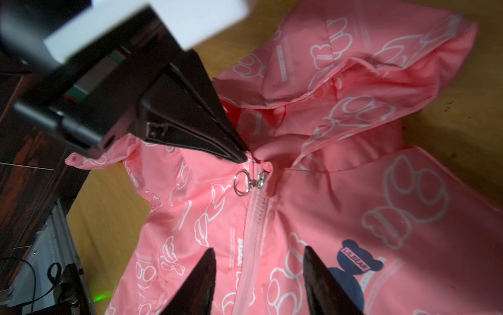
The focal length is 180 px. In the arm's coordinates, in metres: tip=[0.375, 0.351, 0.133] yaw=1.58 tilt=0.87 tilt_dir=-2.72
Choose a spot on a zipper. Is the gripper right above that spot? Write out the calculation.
Zipper: pixel (253, 218)
Spot straight below the gripper: (286, 242)
Offset right in the picture ~ -0.026 m
Offset up in the picture ~ 0.018 m
Picture right, in the arm's axes = (cos(yaw), sin(yaw)) = (cos(1.58), sin(1.58)) = (-0.009, 1.000)
Picture up, in the arm's axes = (-sin(yaw), cos(yaw)) = (-1.000, -0.009)
Move = offset right * picture right + offset up * picture up = -0.026 * (-0.009, 1.000) + 0.018 * (-1.000, -0.009) = (-0.018, -0.026) m
Target = tip + move = (0.375, 0.351) + (-0.018, -0.026) = (0.357, 0.325) m
Distance to move = sqrt((-0.018)**2 + (-0.026)**2) = 0.032 m
Lined up (within 0.02 m)? 0.032 >= 0.02, so no
